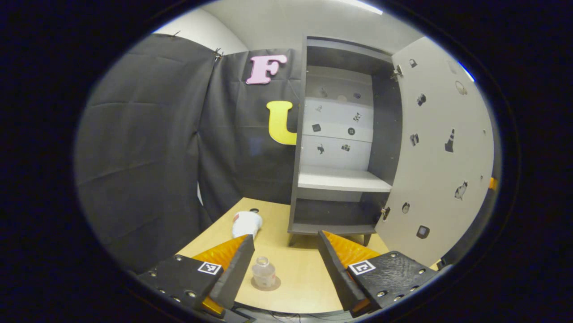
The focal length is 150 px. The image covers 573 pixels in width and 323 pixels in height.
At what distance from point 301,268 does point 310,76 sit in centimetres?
99.4

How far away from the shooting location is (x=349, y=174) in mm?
577

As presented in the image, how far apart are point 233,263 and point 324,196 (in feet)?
2.266

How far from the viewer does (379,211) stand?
45.9cm

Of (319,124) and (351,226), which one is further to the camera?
(319,124)

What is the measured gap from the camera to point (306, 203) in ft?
2.244

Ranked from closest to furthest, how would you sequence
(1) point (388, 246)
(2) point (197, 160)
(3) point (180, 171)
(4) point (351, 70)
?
1. (1) point (388, 246)
2. (4) point (351, 70)
3. (3) point (180, 171)
4. (2) point (197, 160)

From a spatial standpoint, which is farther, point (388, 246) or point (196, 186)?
point (196, 186)

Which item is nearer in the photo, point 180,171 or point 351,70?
point 351,70

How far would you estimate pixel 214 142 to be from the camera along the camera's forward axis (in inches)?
35.16

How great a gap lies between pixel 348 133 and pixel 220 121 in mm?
818

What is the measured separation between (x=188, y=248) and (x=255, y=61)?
1371 millimetres

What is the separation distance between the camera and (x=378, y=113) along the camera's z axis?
546 mm

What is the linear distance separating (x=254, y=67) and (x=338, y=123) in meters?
0.780

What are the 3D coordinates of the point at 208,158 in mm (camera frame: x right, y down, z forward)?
(-545, -48, 910)

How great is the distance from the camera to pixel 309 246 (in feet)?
1.755

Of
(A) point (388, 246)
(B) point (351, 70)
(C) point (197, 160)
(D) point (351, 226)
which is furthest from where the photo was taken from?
(C) point (197, 160)

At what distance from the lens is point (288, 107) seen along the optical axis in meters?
0.828

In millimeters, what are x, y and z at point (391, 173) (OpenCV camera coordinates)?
(400, 42, 432)

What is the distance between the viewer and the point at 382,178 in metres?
0.498

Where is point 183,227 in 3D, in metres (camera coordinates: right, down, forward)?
(-0.711, 0.497, 0.710)

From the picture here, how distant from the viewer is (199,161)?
0.896 m

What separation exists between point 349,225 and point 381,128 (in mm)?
504
